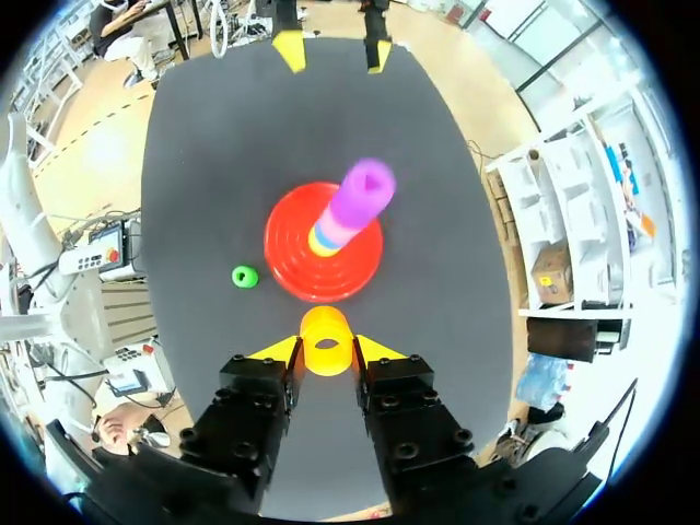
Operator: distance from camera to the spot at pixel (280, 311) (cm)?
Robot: About 32.0 centimetres.
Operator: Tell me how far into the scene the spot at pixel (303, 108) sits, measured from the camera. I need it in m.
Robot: About 0.359 metres.
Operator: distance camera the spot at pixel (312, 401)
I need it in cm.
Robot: About 31.4 centimetres.
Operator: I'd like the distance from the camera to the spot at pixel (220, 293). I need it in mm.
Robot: About 304 millimetres.
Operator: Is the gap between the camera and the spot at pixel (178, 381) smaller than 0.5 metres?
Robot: Yes.
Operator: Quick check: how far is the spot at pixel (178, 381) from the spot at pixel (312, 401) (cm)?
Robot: About 22.6 centimetres.
